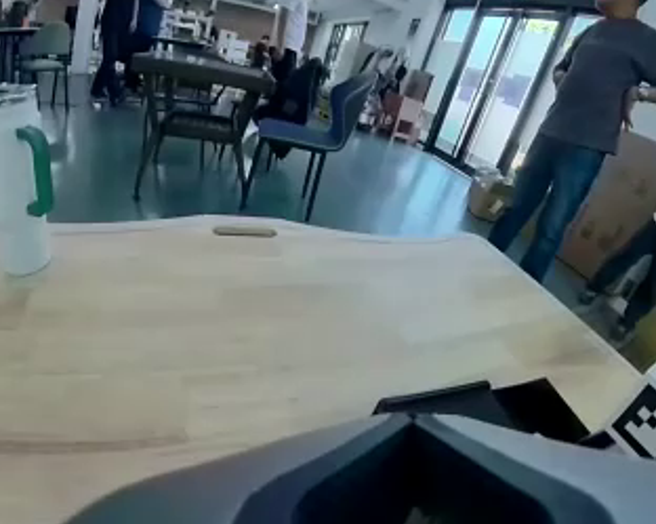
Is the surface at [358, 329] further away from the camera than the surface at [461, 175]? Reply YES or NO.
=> NO
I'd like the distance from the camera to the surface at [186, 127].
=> approximately 1.48 meters
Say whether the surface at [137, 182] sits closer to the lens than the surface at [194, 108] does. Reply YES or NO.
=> YES
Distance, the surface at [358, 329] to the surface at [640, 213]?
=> approximately 2.52 meters
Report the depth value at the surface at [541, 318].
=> approximately 0.57 meters
